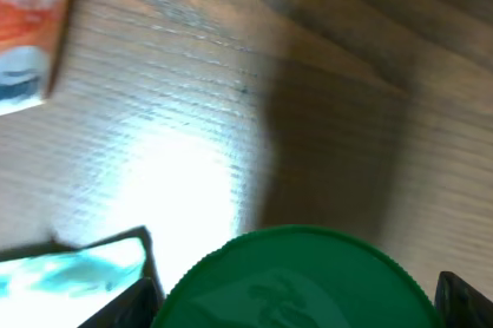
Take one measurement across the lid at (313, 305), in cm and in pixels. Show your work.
True span ~ 5.6 cm
Opposite edges: (164, 305), (431, 305)
Span in the image = 431 - 164 = 267 px
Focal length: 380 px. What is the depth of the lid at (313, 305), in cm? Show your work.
Distance from the camera = focal length * true span / span in the image = 380 * 5.6 / 267 = 8.0 cm
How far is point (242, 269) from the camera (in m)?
0.083
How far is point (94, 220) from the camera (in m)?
0.166
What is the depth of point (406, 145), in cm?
15.8
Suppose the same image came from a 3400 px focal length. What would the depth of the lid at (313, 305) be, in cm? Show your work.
Distance from the camera = focal length * true span / span in the image = 3400 * 5.6 / 267 = 71.3 cm
